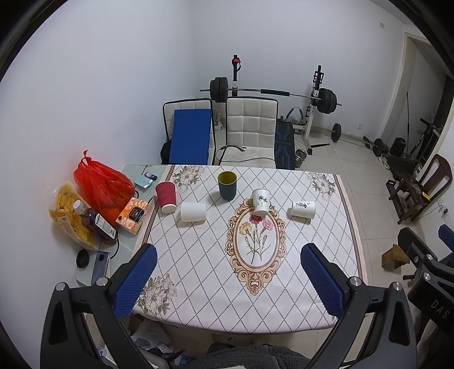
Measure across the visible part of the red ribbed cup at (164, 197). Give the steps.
True size ≈ 8.2 cm
Edges: (157, 199), (176, 195)
Size in pixels = √((176 - 157)² + (199 - 195)²) = 19 px
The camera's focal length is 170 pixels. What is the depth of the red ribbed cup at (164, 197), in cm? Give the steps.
Depth = focal length · true size / size in pixels = 170 · 8.2 / 19 = 73.4 cm
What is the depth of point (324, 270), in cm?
8.3
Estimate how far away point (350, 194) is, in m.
1.709
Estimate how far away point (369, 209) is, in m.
1.557
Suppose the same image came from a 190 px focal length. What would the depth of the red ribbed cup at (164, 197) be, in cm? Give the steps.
Depth = focal length · true size / size in pixels = 190 · 8.2 / 19 = 82.0 cm
